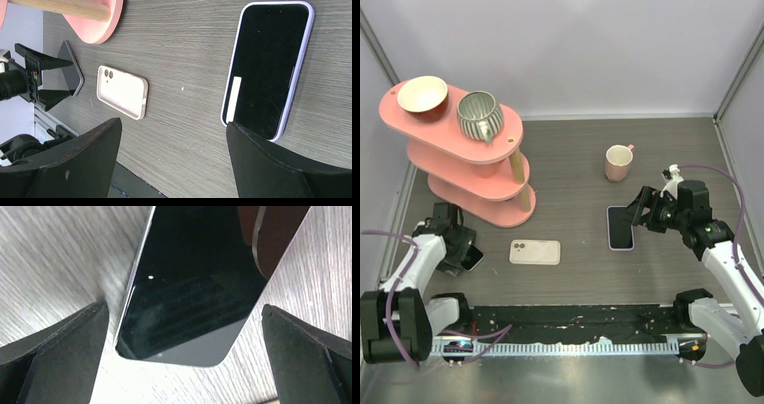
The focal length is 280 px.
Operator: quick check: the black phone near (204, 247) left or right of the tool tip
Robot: right
